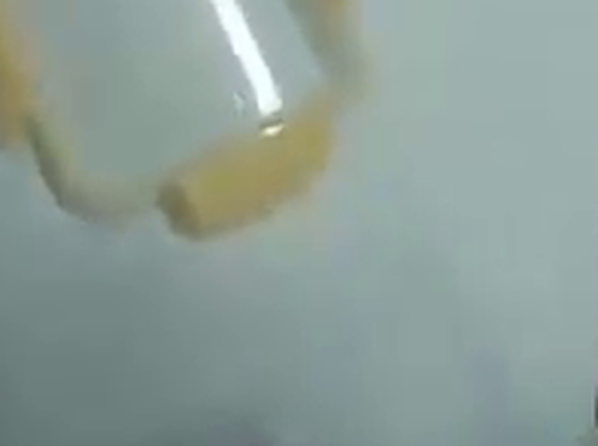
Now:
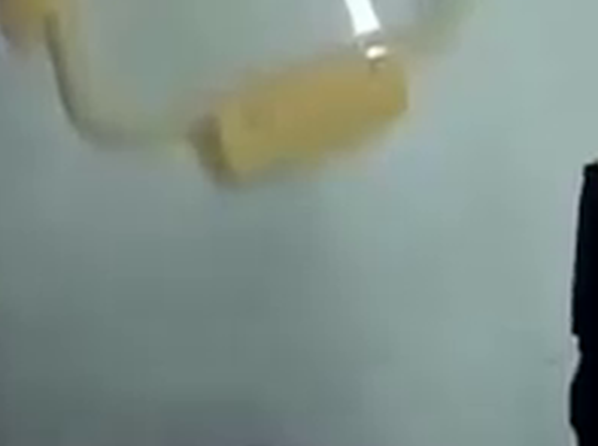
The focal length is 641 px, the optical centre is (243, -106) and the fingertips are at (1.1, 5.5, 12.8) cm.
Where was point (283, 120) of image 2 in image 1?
[234, 179]
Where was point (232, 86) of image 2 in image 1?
[187, 157]
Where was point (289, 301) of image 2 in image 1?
[261, 327]
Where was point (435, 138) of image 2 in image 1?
[354, 183]
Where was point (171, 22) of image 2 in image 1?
[129, 111]
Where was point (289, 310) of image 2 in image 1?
[262, 334]
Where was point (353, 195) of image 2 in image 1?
[300, 239]
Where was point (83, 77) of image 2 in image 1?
[64, 164]
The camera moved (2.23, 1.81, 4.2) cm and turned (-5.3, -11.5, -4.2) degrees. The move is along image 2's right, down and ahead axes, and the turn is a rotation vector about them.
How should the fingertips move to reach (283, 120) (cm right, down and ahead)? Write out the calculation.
Same point in image 1: (234, 179)
Lens distortion: too large to triangulate
Depth by eye ≈ 19.6 cm
Right of the camera ≈ 1.3 cm
Down from the camera ≈ 7.2 cm
Offset = (right, down, depth) - fingertips = (1.3, 7.2, 19.6) - (1.1, 5.5, 12.8) = (0.2, 1.7, 6.8) cm
Is that point where the fingertips would close? no
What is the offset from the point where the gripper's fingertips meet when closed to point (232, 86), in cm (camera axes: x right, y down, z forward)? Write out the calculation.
Same point in image 1: (187, 157)
Lens distortion: too large to triangulate
Depth by eye ≈ 19.9 cm
Right of the camera = (x - centre x) × depth / focal length = (232 - 243) × 19.9 / 641 = -0.3 cm
Down from the camera = (y - centre y) × depth / focal length = (86 - (-106)) × 19.9 / 641 = 6.0 cm
Offset = (right, down, depth) - fingertips = (-0.3, 6.0, 19.9) - (1.1, 5.5, 12.8) = (-1.4, 0.5, 7.1) cm
Is that point where the fingertips would close? no
